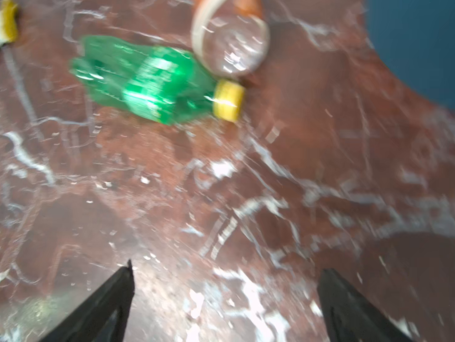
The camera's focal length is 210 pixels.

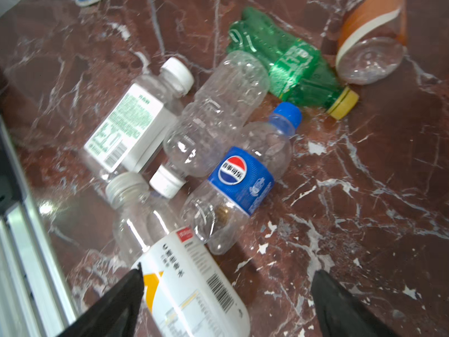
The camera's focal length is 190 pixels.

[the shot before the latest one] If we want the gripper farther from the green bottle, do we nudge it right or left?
Right
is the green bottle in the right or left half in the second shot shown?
Right
